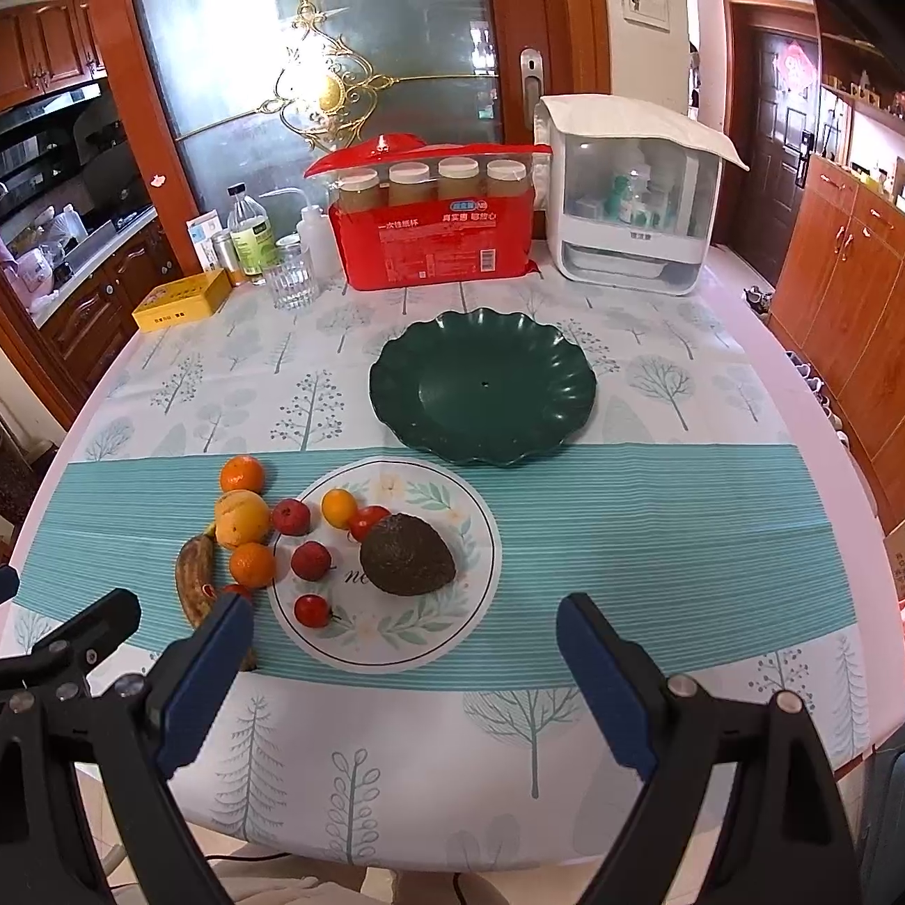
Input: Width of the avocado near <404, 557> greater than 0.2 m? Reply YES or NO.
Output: NO
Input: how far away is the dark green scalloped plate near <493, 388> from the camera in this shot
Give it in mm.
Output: 441 mm, roughly.
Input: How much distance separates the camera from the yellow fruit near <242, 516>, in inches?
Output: About 13.3 in.
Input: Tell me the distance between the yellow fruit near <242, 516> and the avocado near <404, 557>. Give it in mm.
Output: Best guess: 143 mm.
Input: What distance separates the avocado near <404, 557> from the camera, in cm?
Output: Close to 30.1 cm.
